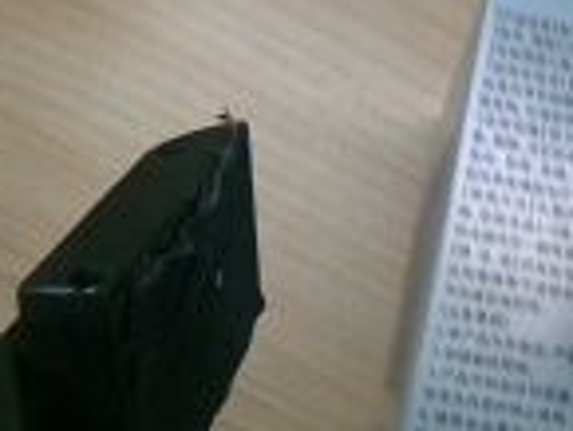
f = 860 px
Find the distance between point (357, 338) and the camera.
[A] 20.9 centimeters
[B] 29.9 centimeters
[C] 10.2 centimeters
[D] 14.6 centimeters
A
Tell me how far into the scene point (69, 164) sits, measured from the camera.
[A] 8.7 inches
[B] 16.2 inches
A
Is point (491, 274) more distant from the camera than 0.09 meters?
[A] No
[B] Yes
B
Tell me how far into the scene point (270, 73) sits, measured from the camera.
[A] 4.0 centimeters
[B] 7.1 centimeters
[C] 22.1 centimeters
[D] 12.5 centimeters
C
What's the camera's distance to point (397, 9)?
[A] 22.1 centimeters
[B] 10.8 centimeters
A
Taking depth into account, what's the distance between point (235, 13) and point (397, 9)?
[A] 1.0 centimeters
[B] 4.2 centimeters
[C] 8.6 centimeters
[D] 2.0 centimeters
B
